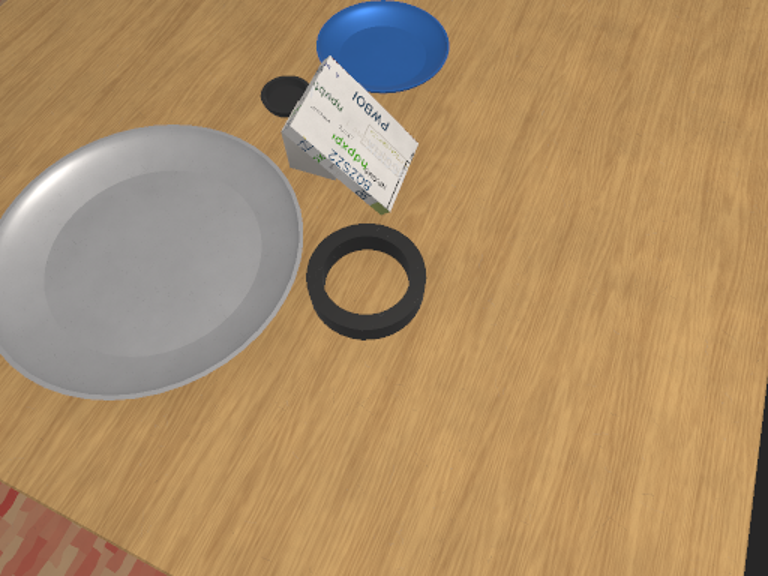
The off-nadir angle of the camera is 26 deg.
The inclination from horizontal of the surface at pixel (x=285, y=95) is 1 deg.
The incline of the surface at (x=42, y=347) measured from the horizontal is 24 deg.
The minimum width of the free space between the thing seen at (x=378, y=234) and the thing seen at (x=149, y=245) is 0.7 cm.
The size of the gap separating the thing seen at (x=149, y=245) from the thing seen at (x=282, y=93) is 5.6 cm.
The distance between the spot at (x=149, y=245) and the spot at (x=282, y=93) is 22.1 cm.
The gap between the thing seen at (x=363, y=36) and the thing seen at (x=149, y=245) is 12.4 cm.
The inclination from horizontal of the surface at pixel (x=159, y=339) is 0 deg.
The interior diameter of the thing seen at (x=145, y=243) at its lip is 27.2 cm.
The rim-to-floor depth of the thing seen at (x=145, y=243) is 2.0 cm.
